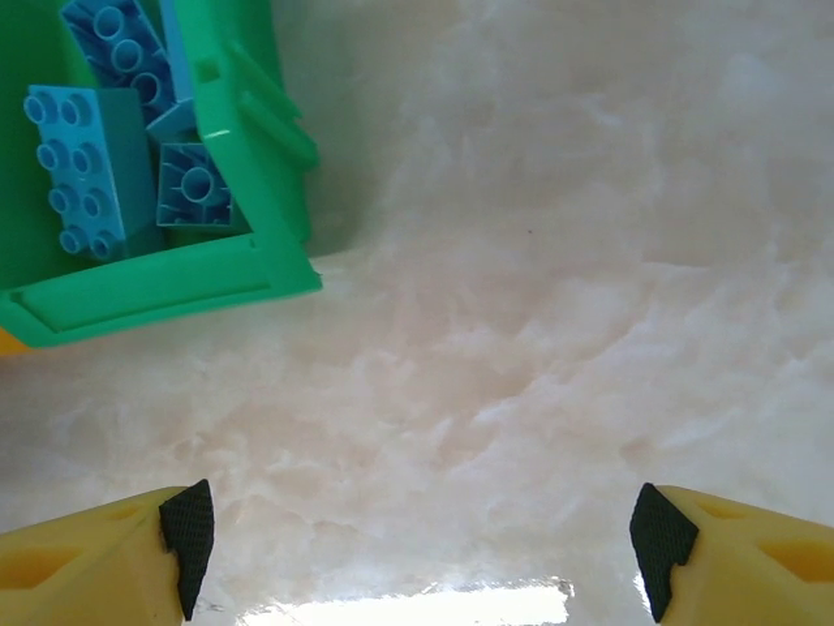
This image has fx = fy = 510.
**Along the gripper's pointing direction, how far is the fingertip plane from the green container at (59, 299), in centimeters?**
Approximately 9.9cm.

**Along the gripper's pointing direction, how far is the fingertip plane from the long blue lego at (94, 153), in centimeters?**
Approximately 12.0cm.

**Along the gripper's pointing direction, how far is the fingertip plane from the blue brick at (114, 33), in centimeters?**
Approximately 16.4cm.

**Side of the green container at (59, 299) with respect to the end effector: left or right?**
Left.

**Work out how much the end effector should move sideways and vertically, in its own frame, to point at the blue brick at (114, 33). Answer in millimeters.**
Left 121mm, up 87mm.

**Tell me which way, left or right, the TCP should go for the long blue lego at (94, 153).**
Left.

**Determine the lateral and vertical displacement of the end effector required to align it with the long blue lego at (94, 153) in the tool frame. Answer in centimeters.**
Left 11.5cm, up 4.7cm.

